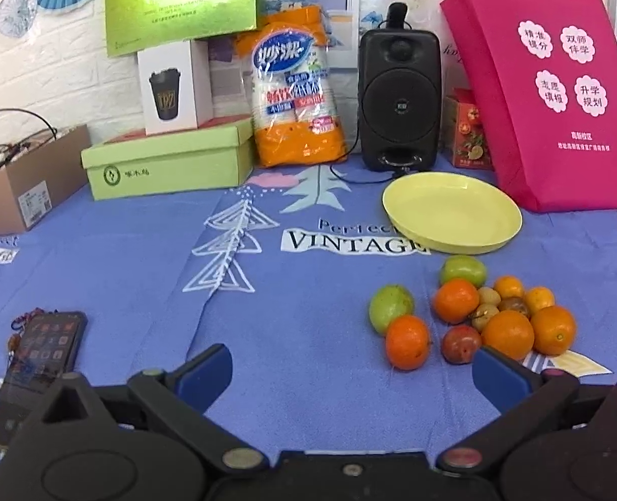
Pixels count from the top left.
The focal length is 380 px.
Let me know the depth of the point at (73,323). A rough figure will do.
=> 32 cm
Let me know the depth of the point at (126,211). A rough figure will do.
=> 53 cm
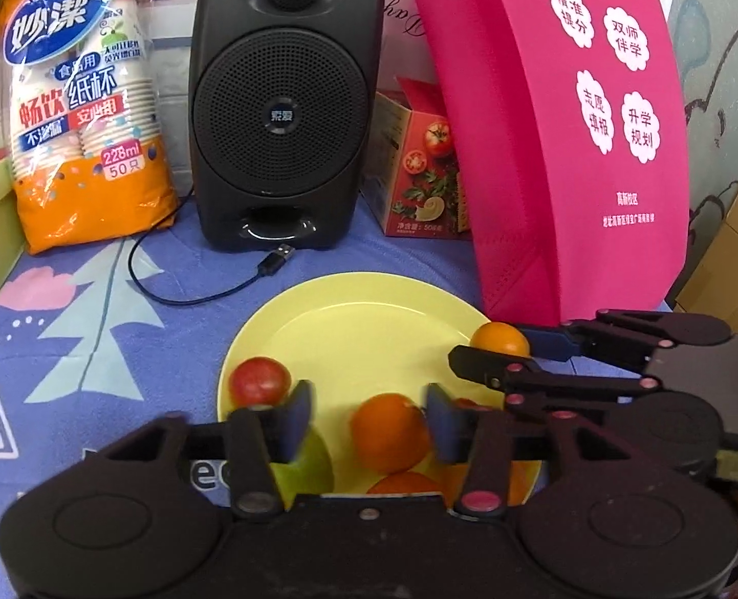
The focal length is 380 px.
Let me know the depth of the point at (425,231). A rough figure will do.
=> 33 cm
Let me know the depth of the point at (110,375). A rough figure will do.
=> 18 cm
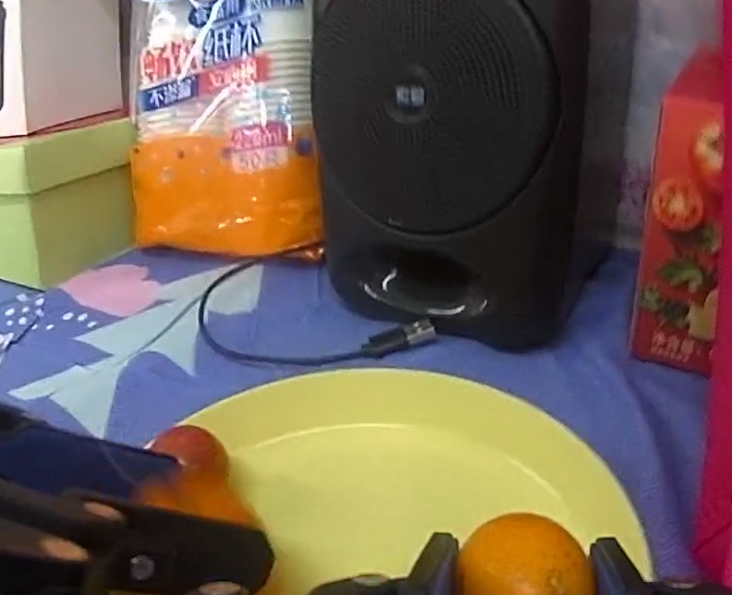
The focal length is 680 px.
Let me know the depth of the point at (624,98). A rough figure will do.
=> 33 cm
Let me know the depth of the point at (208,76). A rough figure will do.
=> 38 cm
